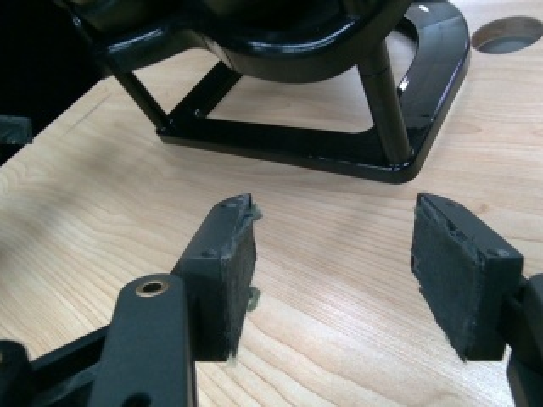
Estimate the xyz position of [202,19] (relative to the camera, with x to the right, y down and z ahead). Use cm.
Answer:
(-3.9, -10.6, 21.6)

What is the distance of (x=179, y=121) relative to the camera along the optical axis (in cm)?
37.3

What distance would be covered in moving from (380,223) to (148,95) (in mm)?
252

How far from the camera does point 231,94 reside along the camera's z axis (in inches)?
15.26

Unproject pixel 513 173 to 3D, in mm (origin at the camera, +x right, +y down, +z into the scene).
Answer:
(135, -17, 193)

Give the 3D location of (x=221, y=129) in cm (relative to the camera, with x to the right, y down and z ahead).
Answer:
(-4.3, -6.5, 33.2)

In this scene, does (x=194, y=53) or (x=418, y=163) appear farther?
(x=194, y=53)

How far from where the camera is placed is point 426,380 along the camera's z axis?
0.153 meters

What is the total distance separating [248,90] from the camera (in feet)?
1.239

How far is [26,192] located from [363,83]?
426mm

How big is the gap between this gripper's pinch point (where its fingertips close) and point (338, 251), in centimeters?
10.6

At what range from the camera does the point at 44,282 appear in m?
0.321

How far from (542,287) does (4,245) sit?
0.457m

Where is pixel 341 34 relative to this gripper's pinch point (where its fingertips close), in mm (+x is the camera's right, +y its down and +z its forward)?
(12, -80, 47)

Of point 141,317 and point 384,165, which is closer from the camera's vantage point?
point 141,317

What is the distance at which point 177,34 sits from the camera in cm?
24.3

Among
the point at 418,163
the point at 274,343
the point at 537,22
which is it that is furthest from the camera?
the point at 537,22

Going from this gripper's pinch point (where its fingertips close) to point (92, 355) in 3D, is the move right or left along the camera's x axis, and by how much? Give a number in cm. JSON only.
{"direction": "left", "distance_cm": 5.0}

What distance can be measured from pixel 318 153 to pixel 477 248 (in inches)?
7.55

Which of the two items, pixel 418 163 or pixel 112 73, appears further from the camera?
pixel 112 73

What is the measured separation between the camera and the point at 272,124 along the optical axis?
0.322 meters

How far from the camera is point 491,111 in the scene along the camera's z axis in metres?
0.227

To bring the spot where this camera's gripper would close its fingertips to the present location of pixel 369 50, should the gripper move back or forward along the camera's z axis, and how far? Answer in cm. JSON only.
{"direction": "forward", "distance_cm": 5.2}

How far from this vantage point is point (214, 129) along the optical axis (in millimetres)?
337

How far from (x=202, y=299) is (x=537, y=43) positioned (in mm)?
298

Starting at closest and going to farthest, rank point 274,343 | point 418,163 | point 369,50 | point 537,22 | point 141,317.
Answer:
point 141,317, point 369,50, point 274,343, point 418,163, point 537,22

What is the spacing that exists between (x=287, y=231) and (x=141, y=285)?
173 millimetres
